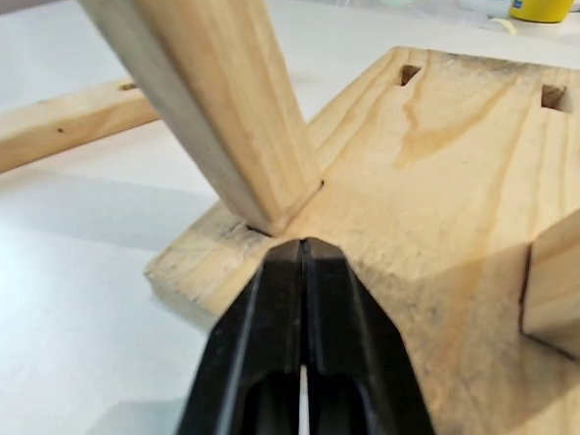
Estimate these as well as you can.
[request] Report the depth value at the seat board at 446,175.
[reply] about 12.3cm
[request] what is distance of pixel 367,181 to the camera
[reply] about 12.2cm
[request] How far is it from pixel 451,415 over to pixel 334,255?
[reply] about 4.6cm
